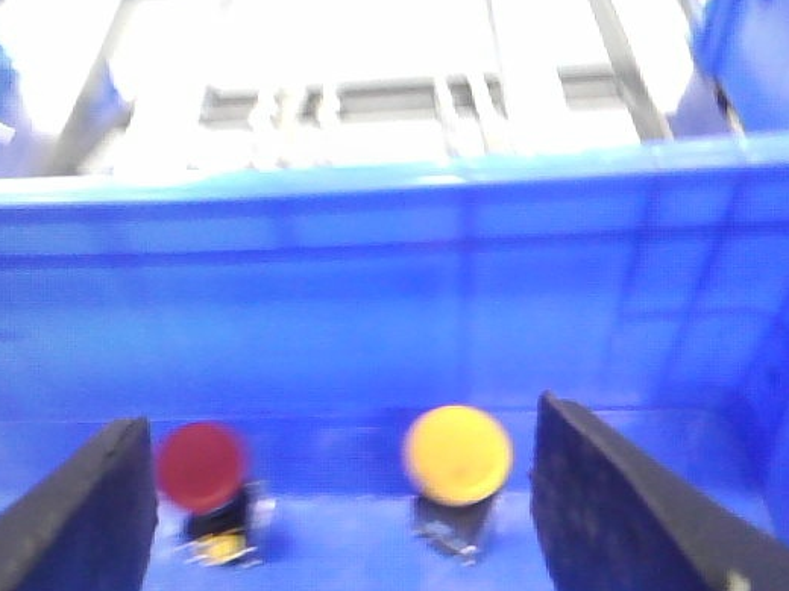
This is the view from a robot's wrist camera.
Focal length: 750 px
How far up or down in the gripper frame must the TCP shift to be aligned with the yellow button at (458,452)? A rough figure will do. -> Go 10 cm down.
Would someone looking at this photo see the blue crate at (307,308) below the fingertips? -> No.
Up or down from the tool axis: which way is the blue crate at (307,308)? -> The gripper should go down.
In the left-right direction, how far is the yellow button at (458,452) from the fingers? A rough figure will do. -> Just about 5 cm right.
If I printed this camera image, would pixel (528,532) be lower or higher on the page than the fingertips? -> In the camera image, pixel (528,532) appears lower than the fingertips.
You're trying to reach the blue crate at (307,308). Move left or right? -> Left, as far as I can tell.
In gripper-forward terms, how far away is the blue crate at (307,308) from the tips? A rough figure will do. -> 20 cm from the fingertips.
